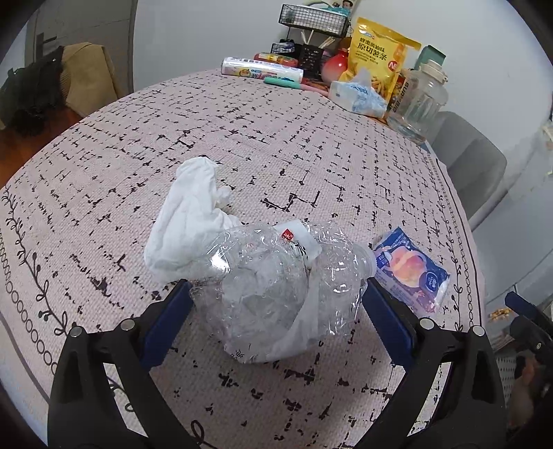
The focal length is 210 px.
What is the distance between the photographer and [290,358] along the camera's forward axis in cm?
10.4

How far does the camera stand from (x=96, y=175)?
0.505 feet

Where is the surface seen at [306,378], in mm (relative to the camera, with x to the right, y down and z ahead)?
(17, 91, 97)

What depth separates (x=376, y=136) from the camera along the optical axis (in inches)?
14.18

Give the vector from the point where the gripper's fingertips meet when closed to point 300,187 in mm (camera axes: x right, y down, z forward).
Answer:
(23, -67, 70)

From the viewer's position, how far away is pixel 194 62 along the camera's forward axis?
92.4cm

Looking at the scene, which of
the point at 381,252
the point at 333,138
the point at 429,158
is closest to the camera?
the point at 381,252

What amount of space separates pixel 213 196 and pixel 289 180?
0.100 m

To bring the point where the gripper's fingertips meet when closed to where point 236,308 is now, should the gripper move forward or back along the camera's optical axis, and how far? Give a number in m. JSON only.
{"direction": "back", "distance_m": 0.031}

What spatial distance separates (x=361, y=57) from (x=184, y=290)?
703mm

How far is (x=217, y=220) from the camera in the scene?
119 millimetres

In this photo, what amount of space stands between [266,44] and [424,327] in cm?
112.9

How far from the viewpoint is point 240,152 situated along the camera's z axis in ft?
0.711

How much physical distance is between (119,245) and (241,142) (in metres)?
0.171

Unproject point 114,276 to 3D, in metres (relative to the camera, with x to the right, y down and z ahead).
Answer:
(-0.106, 0.036, 0.107)

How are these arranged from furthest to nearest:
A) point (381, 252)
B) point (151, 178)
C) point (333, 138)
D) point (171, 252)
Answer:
point (333, 138) → point (151, 178) → point (381, 252) → point (171, 252)

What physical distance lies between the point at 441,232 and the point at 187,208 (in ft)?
0.946

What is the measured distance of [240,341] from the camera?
0.315 ft

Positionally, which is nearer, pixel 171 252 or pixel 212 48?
pixel 171 252

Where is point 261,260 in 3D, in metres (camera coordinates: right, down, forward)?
(-0.008, 0.020, 0.110)

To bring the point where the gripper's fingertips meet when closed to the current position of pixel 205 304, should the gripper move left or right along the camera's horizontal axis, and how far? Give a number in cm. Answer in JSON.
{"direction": "left", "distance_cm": 3.8}

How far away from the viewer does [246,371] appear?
95mm

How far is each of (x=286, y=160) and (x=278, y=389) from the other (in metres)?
0.209

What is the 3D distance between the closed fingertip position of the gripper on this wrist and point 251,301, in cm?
3.3

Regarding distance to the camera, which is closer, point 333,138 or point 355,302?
point 355,302

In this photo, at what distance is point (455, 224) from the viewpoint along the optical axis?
245mm

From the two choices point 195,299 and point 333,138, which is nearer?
point 195,299
